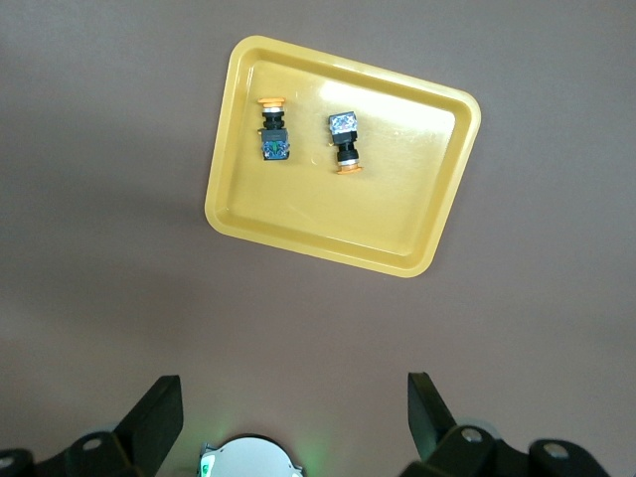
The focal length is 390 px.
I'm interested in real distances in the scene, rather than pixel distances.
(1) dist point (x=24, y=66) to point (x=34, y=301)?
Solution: approx. 35 centimetres
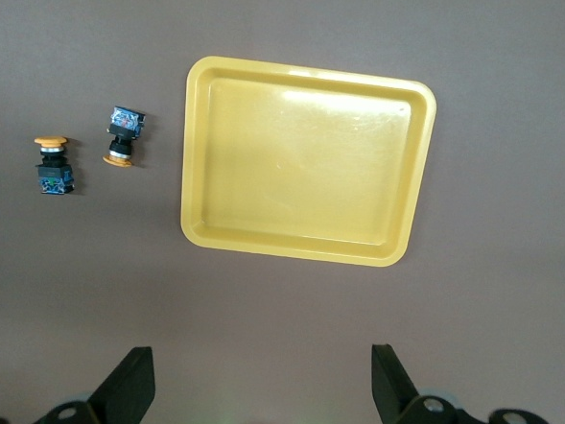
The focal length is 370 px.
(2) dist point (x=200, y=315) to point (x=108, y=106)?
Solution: approx. 35 centimetres
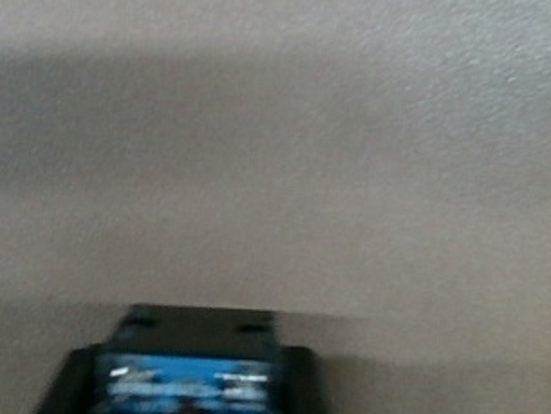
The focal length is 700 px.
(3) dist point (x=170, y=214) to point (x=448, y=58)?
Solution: approx. 7 centimetres
